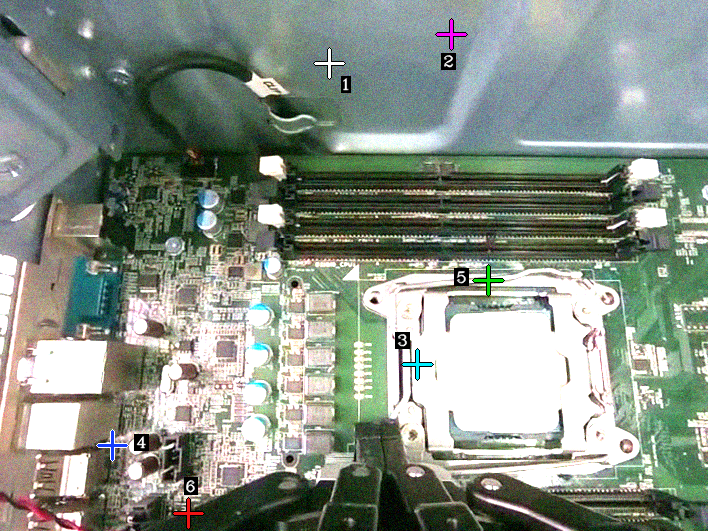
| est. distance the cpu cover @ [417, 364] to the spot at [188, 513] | 0.10m |
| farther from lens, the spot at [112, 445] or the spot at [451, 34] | the spot at [112, 445] |
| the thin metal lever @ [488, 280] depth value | 0.17m |
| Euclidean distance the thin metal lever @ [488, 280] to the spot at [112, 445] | 0.16m |
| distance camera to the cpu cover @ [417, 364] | 0.16m |
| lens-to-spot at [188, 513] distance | 0.09m |
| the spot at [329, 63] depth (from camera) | 0.14m |
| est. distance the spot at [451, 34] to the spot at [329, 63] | 0.04m |
